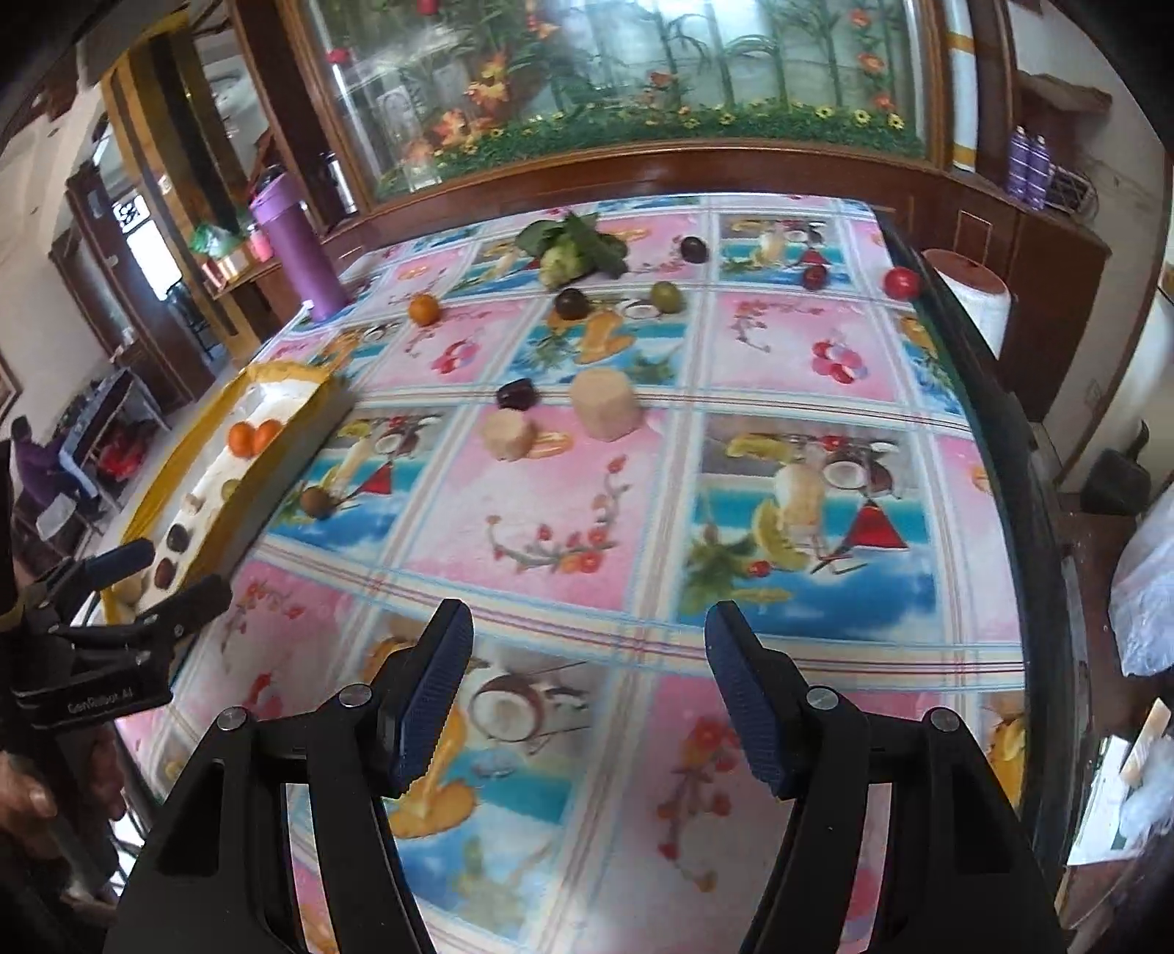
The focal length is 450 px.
Prompt: Suppose a cable pulls the tall purple bottle at column 279, row 213 and the tan chunk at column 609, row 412 toward the lens at the same speed. Does the tan chunk arrive first?
Response: yes

Prompt: If you flipped this picture across its vertical axis, on which side of the tall purple bottle at column 279, row 213 would the tan chunk be: right or left?
Response: left

Prompt: Someone says the orange at column 425, row 310 is farther from the camera than the tan chunk. Are they right?
Response: yes

Prompt: If someone looked at this image through the back of the sheet, on which side of the tan chunk would they see the tall purple bottle at column 279, row 213, right or left?
Response: right

